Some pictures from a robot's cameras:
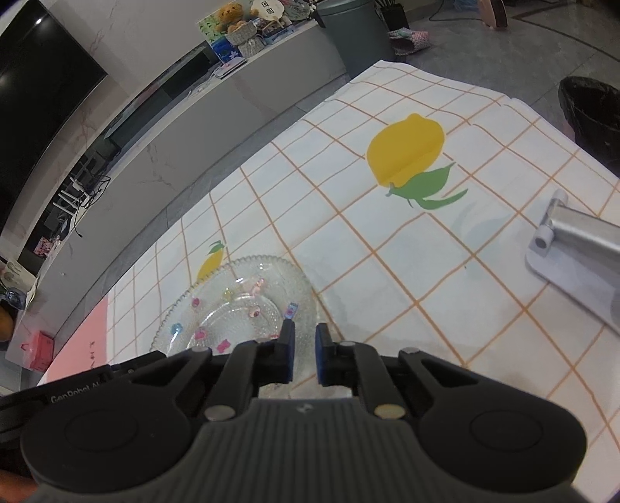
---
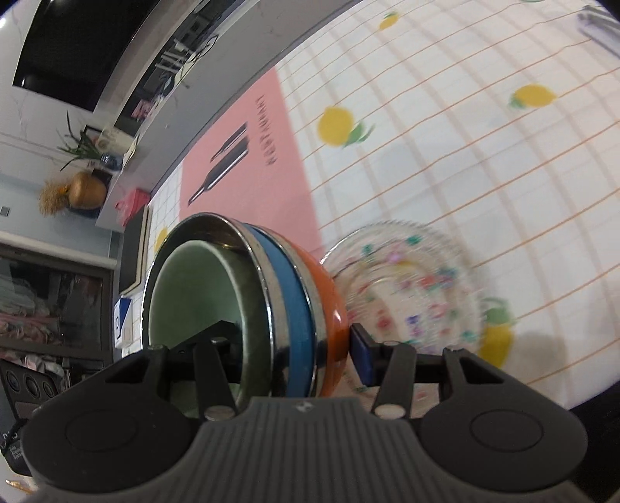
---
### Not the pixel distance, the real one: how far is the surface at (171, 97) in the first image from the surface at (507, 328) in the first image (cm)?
159.4cm

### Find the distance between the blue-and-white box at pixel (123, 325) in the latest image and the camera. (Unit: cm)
59.3cm

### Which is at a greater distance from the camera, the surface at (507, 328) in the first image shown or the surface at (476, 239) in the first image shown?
the surface at (476, 239) in the first image shown

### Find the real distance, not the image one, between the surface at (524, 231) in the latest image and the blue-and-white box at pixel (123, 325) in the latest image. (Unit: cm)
75.8cm

